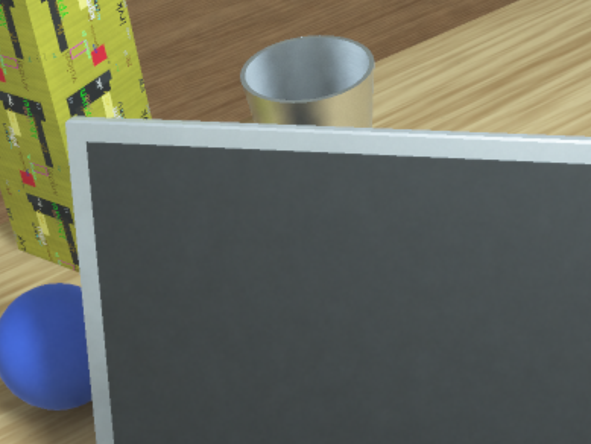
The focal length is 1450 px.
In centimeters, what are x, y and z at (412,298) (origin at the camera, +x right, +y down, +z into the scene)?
(4.8, 3.2, 59.3)

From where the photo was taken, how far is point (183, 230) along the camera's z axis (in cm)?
61.6

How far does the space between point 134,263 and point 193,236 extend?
0.03 m

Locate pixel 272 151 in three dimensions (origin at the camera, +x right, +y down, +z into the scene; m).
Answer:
(-0.009, -0.029, 0.592)

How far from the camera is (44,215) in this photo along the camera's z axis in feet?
2.84

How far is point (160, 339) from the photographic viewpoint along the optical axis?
25.03 inches

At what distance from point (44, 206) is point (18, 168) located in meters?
0.03

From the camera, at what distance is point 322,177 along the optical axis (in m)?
0.59

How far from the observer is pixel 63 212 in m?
0.85

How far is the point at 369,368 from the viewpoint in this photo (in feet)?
2.00

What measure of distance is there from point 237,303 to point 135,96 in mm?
265

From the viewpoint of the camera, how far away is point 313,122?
0.83 m

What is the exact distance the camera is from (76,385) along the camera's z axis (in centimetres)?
74.4
